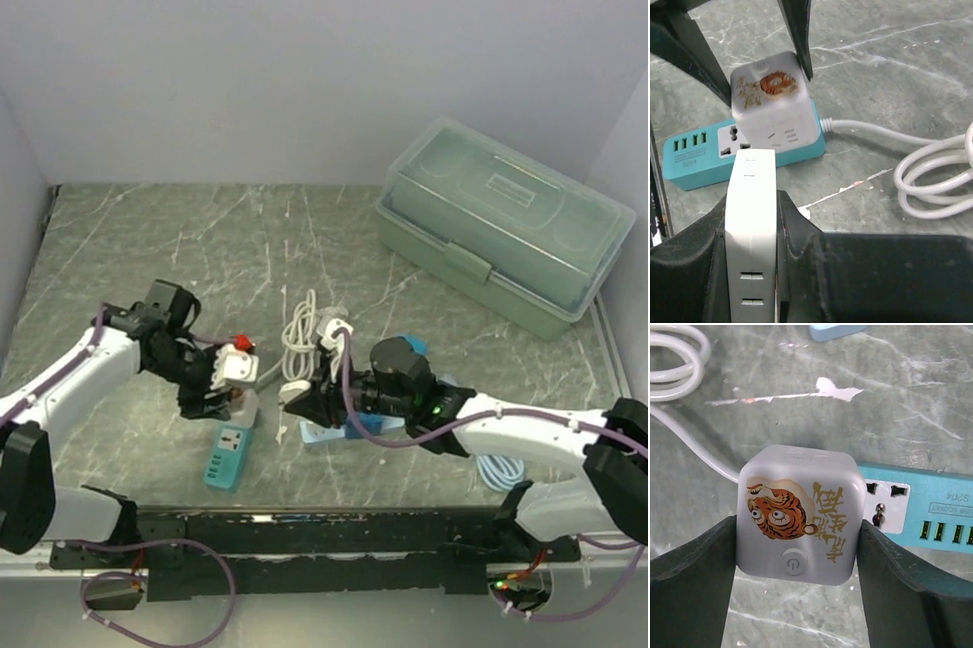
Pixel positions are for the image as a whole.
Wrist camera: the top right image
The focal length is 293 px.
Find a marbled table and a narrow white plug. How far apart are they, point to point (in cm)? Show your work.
Marbled table: at (918, 60), depth ≈ 29.1 cm
Narrow white plug: at (751, 176), depth ≈ 10.8 cm
Difference in the image plane ≈ 18.7 cm
Depth difference = 29.1 - 10.8 = 18.3 cm
Distance = √(difference in the image plane² + depth difference²) = √(18.7² + 18.3²) = 26.2 cm
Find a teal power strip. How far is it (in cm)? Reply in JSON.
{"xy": [696, 158], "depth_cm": 28.4}
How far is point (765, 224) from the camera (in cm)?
9.3
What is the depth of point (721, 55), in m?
0.369
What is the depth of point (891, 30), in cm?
31.3
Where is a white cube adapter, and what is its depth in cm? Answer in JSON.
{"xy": [776, 111], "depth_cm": 20.3}
